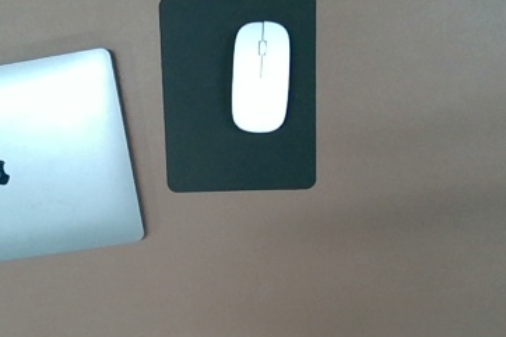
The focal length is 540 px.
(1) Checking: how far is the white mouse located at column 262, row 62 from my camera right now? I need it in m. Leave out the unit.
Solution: 0.557
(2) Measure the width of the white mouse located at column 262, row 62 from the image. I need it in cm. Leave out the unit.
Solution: 5.8
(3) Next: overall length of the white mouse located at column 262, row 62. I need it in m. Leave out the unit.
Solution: 0.113
